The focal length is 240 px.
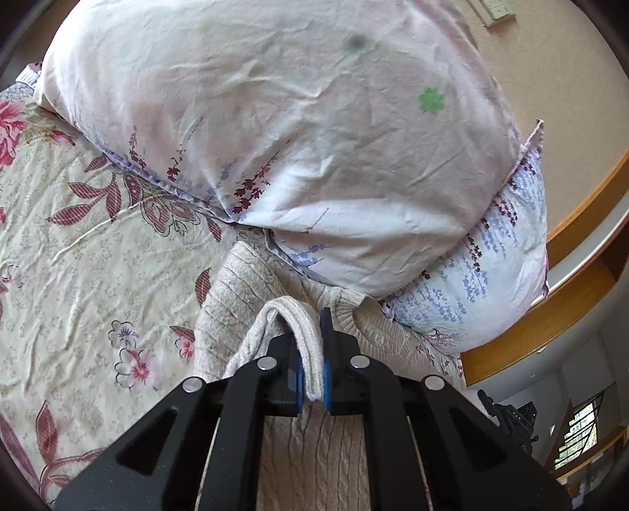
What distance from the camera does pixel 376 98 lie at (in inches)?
5.08

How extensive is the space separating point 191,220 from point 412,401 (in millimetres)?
195

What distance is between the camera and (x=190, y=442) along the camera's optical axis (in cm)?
4.5

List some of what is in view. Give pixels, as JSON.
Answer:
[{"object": "floral bed", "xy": [79, 256]}, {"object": "beige knit sweater", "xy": [307, 451]}]

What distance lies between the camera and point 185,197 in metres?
0.18

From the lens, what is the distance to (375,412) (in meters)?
0.06

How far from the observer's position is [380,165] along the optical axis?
0.542 ft

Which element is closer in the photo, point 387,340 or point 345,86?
point 345,86

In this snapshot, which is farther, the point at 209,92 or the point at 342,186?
the point at 342,186

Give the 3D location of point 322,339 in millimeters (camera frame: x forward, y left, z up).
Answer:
(101, -4, -36)

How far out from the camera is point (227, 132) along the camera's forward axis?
0.13 m

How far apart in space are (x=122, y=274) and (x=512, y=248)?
0.48 metres

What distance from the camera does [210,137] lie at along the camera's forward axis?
0.13 meters

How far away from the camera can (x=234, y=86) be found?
111mm

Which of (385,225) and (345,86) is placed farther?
(385,225)

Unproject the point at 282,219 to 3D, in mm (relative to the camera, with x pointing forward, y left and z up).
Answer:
(184, 24, 29)

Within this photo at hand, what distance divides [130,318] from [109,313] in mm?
15

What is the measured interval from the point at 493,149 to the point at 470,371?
180.9 centimetres
